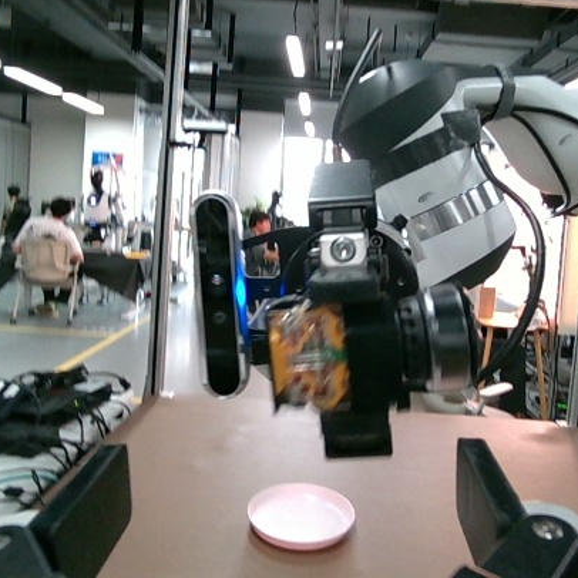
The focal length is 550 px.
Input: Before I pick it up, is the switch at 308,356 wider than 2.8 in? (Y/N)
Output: N
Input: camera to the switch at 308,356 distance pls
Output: approximately 23.4 cm
